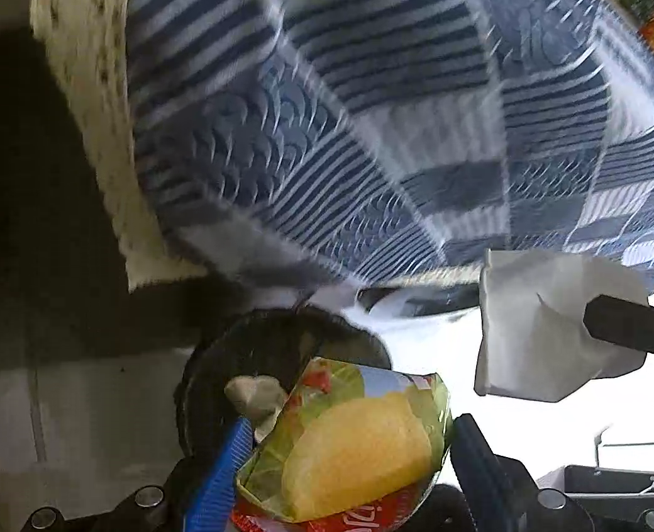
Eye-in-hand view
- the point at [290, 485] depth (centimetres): 9
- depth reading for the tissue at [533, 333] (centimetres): 14
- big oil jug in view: false
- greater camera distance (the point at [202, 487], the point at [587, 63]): point at [587, 63]
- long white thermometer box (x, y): no long white thermometer box visible
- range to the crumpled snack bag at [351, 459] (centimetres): 9
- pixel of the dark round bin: [251, 358]
